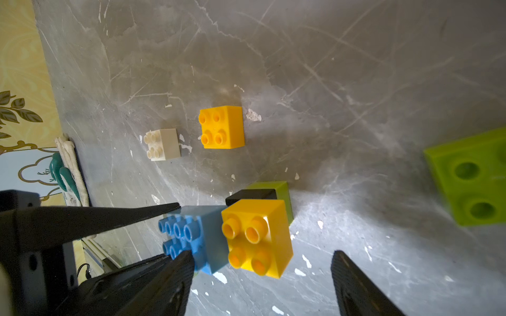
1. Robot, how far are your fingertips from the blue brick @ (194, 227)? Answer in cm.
Right now, the blue brick @ (194, 227) is 4.0 cm from the gripper tips.
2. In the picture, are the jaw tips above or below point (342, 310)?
The jaw tips appear above point (342, 310) in the picture.
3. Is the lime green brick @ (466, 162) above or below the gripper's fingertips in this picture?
In the picture, the lime green brick @ (466, 162) is above the gripper's fingertips.
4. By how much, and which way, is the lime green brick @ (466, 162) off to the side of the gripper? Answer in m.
The horizontal offset in the image from the tool tip to the lime green brick @ (466, 162) is 0.087 m to the right.
